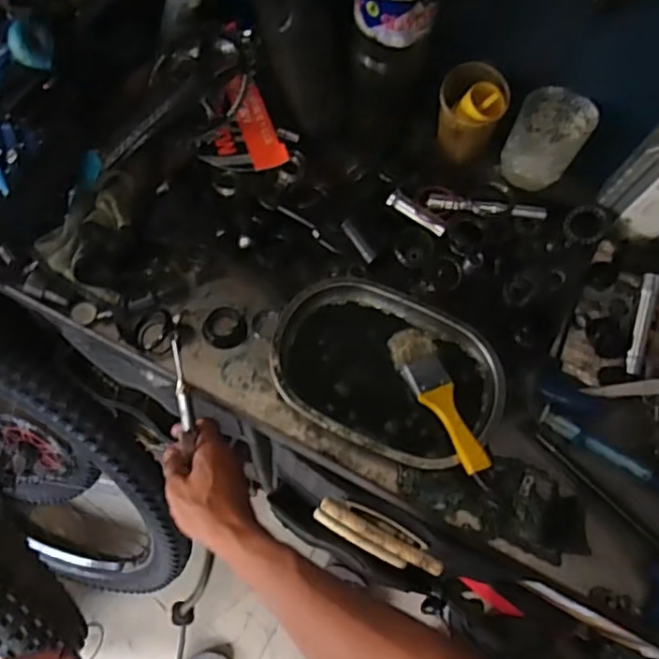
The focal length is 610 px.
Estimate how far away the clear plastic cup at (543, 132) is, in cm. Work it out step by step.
Edges: (571, 91), (522, 189)
True size ≈ 11.6 cm
Size in pixels = √((571 − 522)² + (189 − 91)²) = 110 px
Depth = focal length × true size ÷ size in pixels = 610 × 11.6 ÷ 110 = 64.3 cm
